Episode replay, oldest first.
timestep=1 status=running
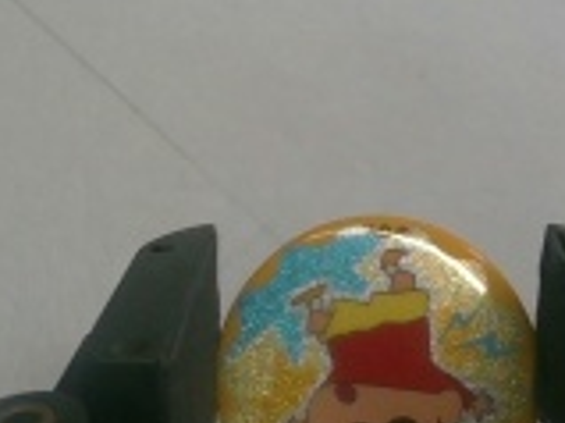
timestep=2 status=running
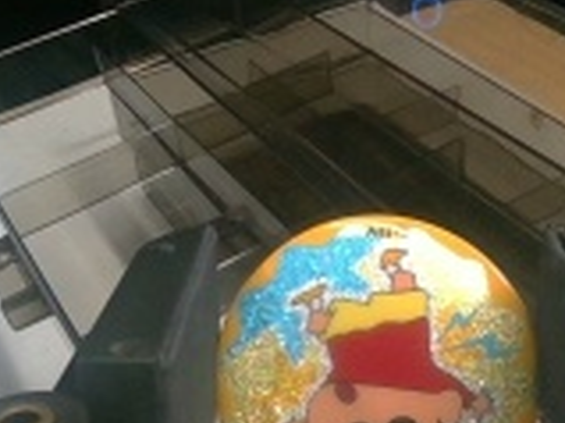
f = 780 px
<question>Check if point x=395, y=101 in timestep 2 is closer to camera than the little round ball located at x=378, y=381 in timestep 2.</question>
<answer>no</answer>
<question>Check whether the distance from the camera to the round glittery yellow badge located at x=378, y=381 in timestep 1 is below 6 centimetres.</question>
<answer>no</answer>
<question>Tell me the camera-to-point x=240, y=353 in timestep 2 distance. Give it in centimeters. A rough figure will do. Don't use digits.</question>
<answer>nine centimetres</answer>
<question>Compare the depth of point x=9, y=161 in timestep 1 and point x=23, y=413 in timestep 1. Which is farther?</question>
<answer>point x=9, y=161 in timestep 1</answer>
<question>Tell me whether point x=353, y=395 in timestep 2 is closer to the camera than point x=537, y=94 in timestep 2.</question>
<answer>yes</answer>
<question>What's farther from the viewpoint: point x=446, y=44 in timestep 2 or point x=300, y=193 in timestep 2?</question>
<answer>point x=446, y=44 in timestep 2</answer>
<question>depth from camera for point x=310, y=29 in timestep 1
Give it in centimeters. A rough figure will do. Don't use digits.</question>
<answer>twenty-one centimetres</answer>
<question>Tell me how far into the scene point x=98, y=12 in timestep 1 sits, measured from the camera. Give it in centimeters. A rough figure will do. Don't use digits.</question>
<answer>twenty-one centimetres</answer>
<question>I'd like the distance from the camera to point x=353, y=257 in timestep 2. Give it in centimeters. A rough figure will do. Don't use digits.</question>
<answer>nine centimetres</answer>
